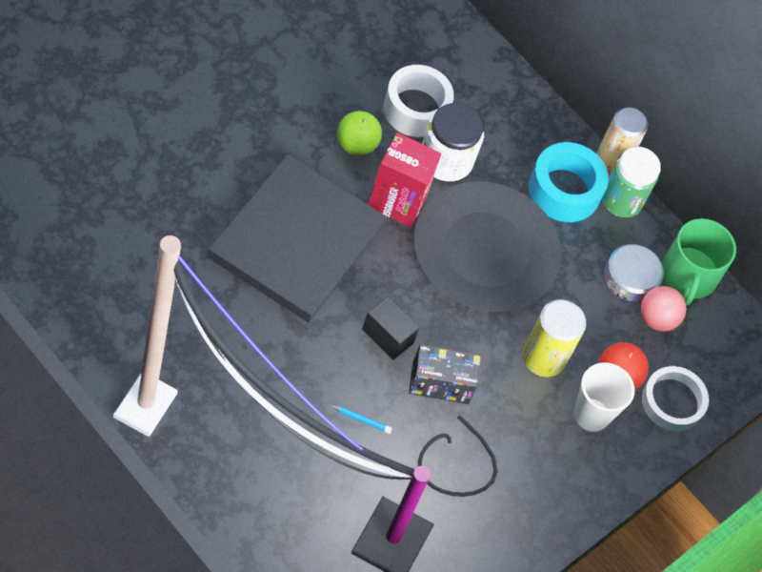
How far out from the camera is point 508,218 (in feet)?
10.158

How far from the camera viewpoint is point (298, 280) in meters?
2.958

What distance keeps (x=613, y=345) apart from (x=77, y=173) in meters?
0.828

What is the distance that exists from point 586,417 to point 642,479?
0.122 metres

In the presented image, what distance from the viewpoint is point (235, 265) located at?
295.3cm

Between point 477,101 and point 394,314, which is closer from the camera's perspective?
point 394,314

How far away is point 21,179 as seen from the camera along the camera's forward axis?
117.76 inches

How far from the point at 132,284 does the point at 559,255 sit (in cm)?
64.1

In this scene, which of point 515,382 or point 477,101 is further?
point 477,101

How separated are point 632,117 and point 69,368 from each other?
92.0cm

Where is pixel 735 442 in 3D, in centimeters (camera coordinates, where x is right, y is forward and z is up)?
(65.2, 374.4, -28.8)

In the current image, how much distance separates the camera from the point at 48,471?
266.8 cm

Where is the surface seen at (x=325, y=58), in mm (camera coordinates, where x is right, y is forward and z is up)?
(-87, 3190, 356)

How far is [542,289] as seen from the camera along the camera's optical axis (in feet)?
9.952

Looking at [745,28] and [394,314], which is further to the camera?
[745,28]

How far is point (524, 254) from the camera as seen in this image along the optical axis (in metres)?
3.071

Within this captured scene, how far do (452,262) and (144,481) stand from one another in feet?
2.628

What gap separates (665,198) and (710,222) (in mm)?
458

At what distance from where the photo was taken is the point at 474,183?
10.185 ft

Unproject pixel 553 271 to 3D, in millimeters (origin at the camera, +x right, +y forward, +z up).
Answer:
(259, 3052, 22)

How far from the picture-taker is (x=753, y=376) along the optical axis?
9.970 ft
